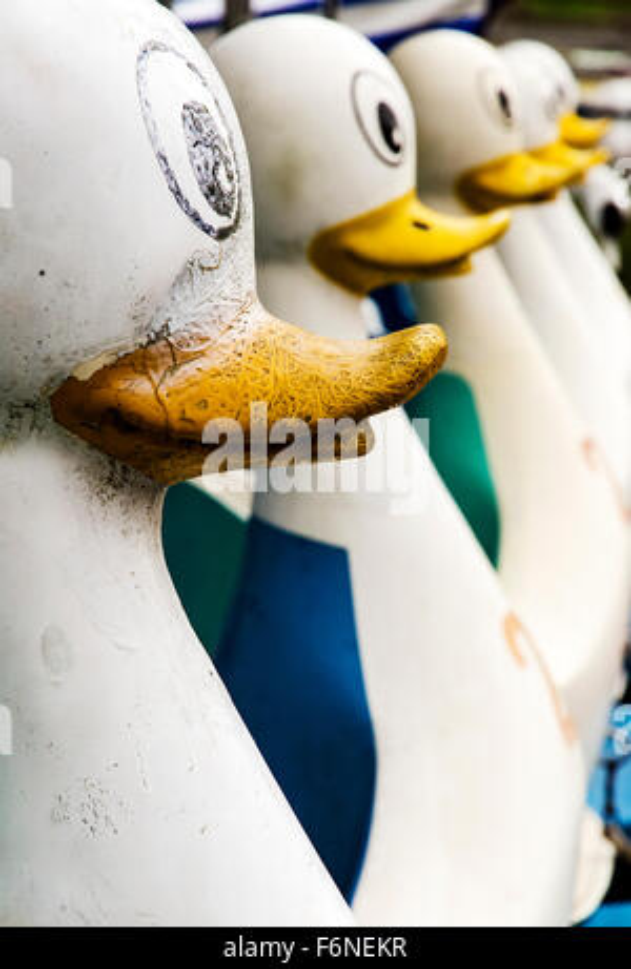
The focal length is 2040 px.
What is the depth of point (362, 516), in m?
2.462
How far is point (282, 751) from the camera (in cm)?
241.7
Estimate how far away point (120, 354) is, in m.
1.824
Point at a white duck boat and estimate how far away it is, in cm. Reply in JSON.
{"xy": [383, 560], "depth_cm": 245.8}
